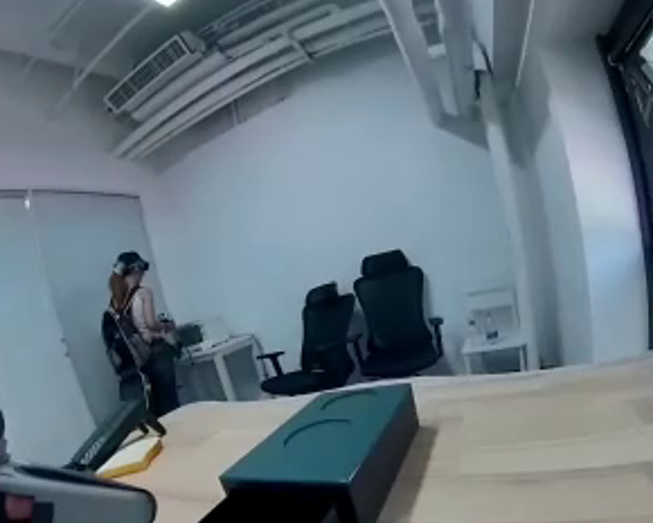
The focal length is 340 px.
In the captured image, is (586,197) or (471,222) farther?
(471,222)

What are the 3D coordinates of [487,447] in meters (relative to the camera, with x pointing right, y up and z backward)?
(0.188, -0.208, -0.325)

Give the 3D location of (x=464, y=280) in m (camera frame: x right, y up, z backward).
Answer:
(1.009, -0.105, -2.406)

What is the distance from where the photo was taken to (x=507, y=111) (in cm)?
225.4

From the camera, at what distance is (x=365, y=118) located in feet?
8.933

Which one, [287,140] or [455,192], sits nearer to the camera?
[455,192]

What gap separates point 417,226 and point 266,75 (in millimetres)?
1660

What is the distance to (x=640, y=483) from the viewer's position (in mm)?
177

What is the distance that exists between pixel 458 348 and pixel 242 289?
1.949 m

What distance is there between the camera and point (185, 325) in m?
2.873

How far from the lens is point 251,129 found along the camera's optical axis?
3.126 m

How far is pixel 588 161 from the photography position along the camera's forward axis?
117.6 centimetres

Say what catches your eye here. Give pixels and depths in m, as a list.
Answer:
- box [329,438]: 0.321 m

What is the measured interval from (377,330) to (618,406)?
218.4 cm

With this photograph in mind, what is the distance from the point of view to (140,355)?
237.6 cm

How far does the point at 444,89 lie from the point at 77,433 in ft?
11.752

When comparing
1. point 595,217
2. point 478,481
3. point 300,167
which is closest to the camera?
point 478,481

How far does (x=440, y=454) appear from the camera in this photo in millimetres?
341
